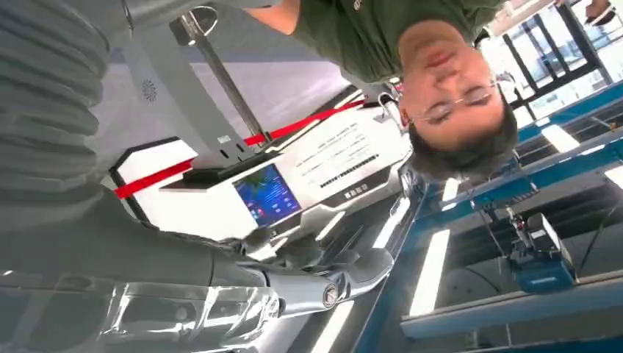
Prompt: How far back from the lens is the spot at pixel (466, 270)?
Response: 3.09 m

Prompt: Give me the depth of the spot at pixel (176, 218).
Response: 3.43 m

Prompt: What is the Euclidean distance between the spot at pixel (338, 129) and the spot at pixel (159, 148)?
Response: 3.81 m

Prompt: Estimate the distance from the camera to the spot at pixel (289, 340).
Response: 3.61 m

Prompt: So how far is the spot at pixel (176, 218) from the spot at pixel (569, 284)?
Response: 3.37 m

